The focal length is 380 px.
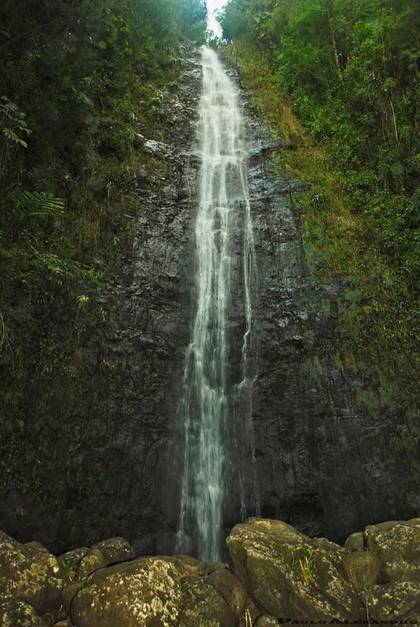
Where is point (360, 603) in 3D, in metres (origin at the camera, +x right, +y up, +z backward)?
(1.50, -2.90, -3.78)

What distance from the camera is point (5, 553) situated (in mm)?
3992

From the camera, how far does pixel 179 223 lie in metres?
9.74

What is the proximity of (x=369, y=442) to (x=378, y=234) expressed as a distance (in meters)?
4.78

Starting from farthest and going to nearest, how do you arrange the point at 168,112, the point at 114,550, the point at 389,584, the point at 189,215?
the point at 168,112
the point at 189,215
the point at 114,550
the point at 389,584

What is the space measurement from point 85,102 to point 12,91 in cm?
207

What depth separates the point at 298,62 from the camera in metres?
13.1

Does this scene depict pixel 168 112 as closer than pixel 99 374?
No

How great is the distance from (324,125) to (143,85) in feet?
20.7

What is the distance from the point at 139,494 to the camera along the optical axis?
6656 millimetres

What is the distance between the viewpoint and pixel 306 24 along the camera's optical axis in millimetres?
12930

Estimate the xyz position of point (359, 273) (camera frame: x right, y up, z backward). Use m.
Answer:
(3.33, 0.90, -8.45)

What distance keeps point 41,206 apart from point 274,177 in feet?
22.2

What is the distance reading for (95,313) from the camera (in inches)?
303

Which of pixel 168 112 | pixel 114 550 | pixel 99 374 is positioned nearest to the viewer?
pixel 114 550

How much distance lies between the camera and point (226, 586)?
390 cm

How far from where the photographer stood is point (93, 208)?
892 centimetres

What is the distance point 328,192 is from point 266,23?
11774 millimetres

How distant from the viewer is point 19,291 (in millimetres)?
6934

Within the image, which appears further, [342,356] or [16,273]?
[342,356]

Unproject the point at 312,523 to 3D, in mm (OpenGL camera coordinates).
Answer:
(1775, -3652, -6570)

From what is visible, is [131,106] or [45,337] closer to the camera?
[45,337]

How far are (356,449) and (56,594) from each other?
517 centimetres
